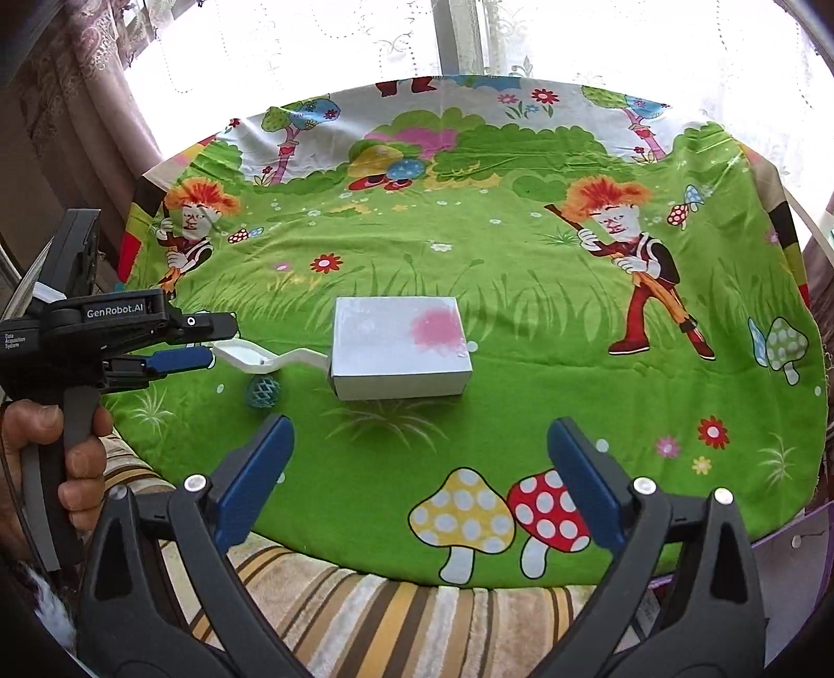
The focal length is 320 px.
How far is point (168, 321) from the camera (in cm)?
13.3
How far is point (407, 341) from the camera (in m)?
0.21
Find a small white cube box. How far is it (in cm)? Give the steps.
Pixel: (395, 347)
Edges: (332, 349), (466, 346)
Apparent size = sqrt((466 - 332)^2 + (349 - 346)^2) = 134 px
True size ≈ 8.6 cm
Depth = focal length * true size / apparent size = 320 * 8.6 / 134 = 20.5 cm
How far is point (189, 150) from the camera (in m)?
0.38
